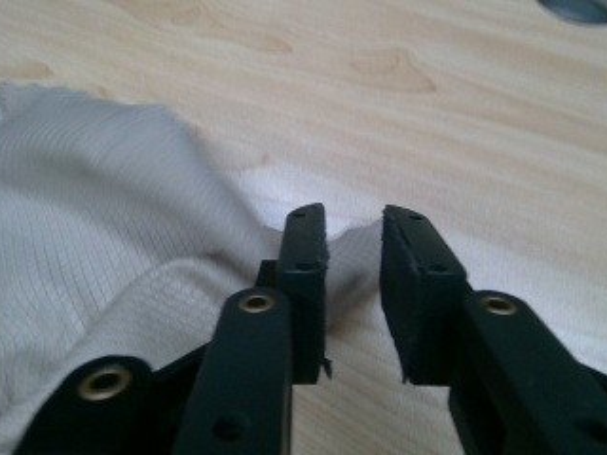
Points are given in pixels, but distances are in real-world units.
- the point at 374,190 to the point at 475,198 straight line: 3.7 centimetres.
- the point at 33,306 to the point at 522,275 straight line: 16.4 centimetres.
- the point at 442,35 to the point at 547,190 straight line: 8.9 centimetres.
- the point at 374,190-to-point at 442,35 depth gap: 3.4 centimetres.
- the point at 522,275 distance from lens: 13.4 centimetres.
- the point at 33,306 range from camera: 14.1 centimetres.
